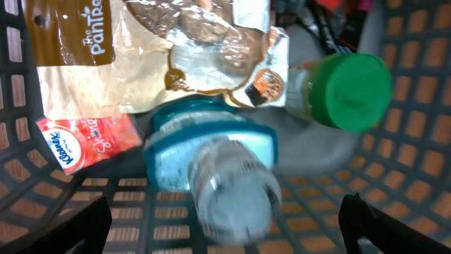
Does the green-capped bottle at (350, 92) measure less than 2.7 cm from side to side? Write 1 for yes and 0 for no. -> 0
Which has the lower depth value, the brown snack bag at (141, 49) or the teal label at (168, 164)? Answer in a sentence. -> When the brown snack bag at (141, 49) and the teal label at (168, 164) are compared by distance to the camera, the closer is the teal label.
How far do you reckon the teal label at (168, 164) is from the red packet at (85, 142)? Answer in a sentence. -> The actual distance between the teal label at (168, 164) and the red packet at (85, 142) is close to 12.5 cm.
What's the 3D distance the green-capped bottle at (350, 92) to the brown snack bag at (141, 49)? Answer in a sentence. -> The distance of the green-capped bottle at (350, 92) from the brown snack bag at (141, 49) is about 17.5 cm.
